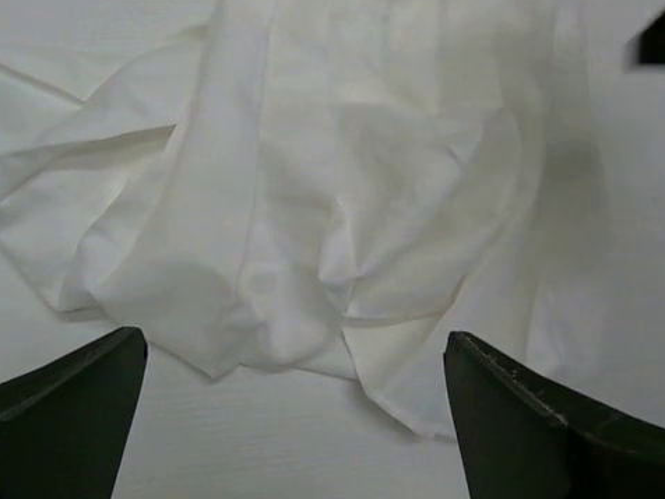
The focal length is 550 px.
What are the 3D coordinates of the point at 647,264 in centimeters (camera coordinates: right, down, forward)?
(24.7, 1.2, 43.6)

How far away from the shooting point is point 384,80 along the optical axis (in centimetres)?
39.4

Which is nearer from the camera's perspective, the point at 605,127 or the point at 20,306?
the point at 20,306

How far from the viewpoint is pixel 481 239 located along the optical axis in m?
0.34

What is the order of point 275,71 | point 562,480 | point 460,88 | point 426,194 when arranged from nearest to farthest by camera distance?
1. point 562,480
2. point 426,194
3. point 275,71
4. point 460,88

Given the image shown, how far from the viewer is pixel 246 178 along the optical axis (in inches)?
12.52

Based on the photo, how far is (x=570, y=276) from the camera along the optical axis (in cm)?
41.7

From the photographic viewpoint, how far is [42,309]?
1.063ft

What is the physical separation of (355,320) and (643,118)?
292mm

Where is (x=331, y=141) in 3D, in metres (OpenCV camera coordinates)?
(-0.001, -0.063, 0.328)

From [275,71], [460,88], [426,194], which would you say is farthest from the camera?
[460,88]

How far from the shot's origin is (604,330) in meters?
0.42

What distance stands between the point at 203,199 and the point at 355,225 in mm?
88

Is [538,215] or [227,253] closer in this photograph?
[227,253]

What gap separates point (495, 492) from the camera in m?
0.11

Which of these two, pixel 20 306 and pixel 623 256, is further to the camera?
pixel 623 256

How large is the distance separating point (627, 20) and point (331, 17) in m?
0.25

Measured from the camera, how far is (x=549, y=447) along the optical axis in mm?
83

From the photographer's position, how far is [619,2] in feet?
1.52

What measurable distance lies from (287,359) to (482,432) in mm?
243

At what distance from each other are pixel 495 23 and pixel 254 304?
284mm

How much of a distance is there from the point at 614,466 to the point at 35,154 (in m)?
0.32

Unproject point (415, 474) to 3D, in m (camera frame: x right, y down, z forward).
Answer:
(0.057, 0.154, 0.369)
